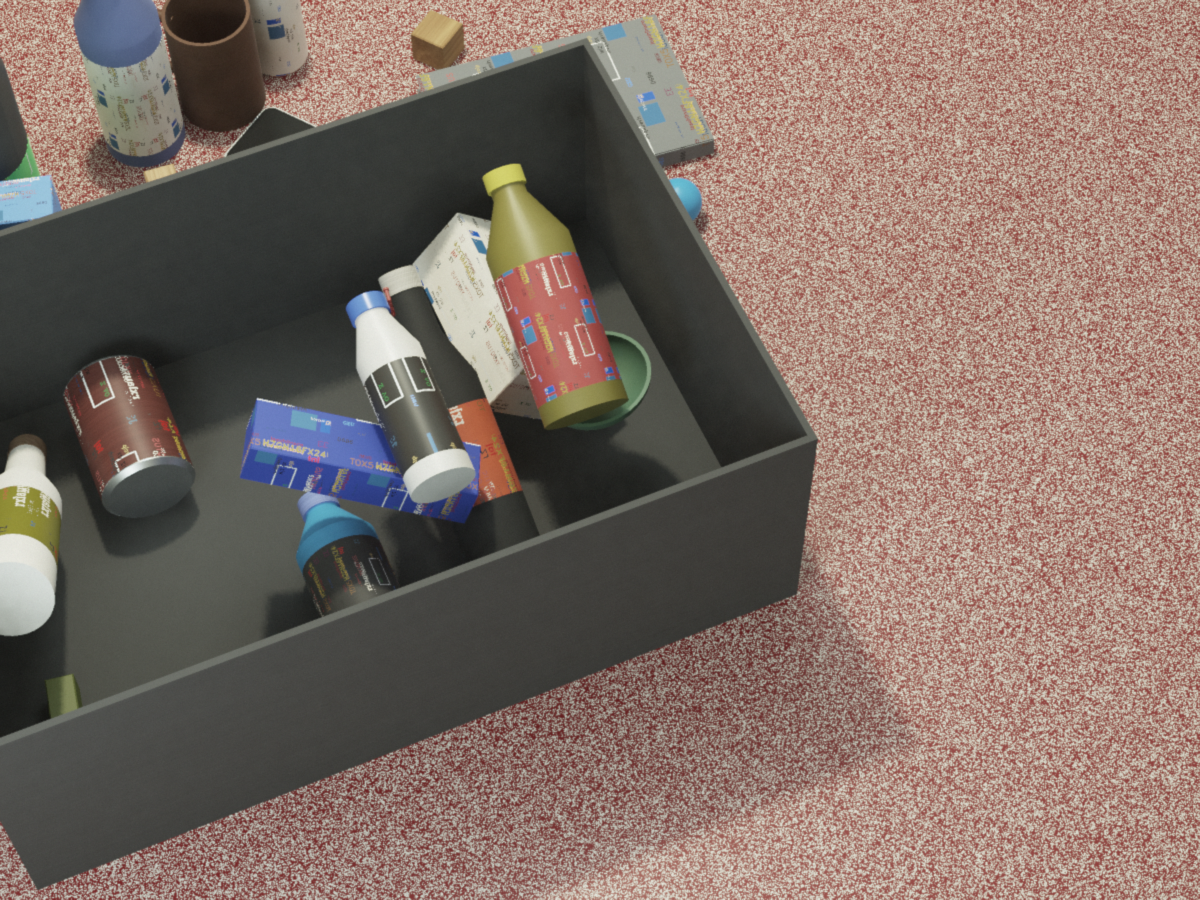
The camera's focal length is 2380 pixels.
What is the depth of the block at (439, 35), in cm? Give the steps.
Real span ~ 4.5 cm
Edges: (427, 64), (448, 17)
Apparent span = sqrt((448 - 427)**2 + (64 - 17)**2) = 51 px
Distance = focal length * real span / apparent span = 2380 * 4.5 / 51 = 210.0 cm
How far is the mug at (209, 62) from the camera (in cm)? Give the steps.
Real span ~ 7.3 cm
Edges: (172, 70), (257, 53)
Apparent span = sqrt((257 - 172)**2 + (70 - 53)**2) = 87 px
Distance = focal length * real span / apparent span = 2380 * 7.3 / 87 = 199.7 cm
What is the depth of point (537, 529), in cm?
180.0
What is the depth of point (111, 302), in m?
1.84
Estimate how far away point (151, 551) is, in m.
1.83
